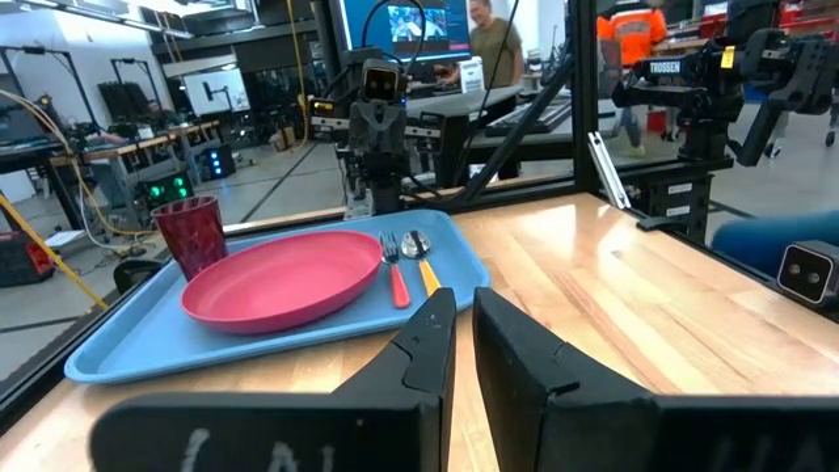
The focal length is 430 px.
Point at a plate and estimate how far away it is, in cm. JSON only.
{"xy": [283, 282], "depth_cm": 57.4}
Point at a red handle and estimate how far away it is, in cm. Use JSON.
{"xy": [397, 282], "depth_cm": 52.3}
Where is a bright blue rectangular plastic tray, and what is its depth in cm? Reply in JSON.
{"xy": [150, 342], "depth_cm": 48.4}
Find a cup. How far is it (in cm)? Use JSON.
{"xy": [188, 218], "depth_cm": 59.3}
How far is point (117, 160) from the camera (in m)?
4.150
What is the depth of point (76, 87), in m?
4.616
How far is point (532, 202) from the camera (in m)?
0.767
